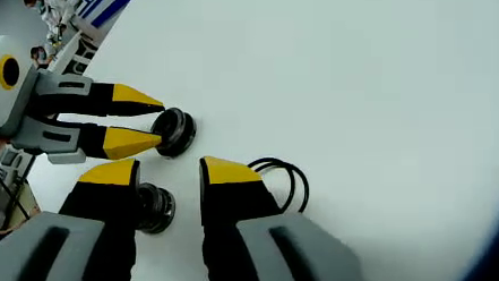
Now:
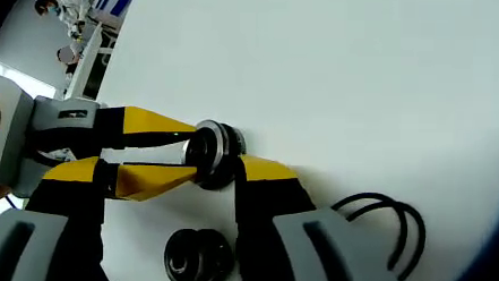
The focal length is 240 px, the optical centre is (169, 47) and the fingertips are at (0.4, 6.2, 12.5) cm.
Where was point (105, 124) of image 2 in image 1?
[97, 94]
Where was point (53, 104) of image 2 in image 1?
[54, 77]
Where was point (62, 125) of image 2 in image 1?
[62, 92]
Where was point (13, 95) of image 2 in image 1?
[27, 62]
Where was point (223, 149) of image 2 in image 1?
[180, 129]
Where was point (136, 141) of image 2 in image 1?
[119, 109]
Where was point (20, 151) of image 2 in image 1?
[24, 108]
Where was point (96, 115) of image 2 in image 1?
[91, 87]
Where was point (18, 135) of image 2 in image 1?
[26, 95]
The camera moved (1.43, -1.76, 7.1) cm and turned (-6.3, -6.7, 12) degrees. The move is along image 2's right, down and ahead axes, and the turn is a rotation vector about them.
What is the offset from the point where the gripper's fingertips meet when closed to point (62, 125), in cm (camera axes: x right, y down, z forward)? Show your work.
Match in image 1: (62, 92)
Lens distortion: too large to triangulate
Estimated depth ≈ 15.0 cm
Right of the camera ≈ -7.5 cm
Down from the camera ≈ 5.5 cm
Offset = (right, down, depth) − fingertips = (-7.5, 5.5, 15.0) − (0.4, 6.2, 12.5) = (-7.9, -0.7, 2.5) cm
Between the fingers? no
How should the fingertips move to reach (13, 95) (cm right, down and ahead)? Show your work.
Match in image 1: (27, 62)
Lens distortion: too large to triangulate
Estimated depth ≈ 13.1 cm
Right of the camera ≈ -10.3 cm
Down from the camera ≈ 3.2 cm
Offset = (right, down, depth) − fingertips = (-10.3, 3.2, 13.1) − (0.4, 6.2, 12.5) = (-10.7, -3.0, 0.6) cm
Between the fingers? no
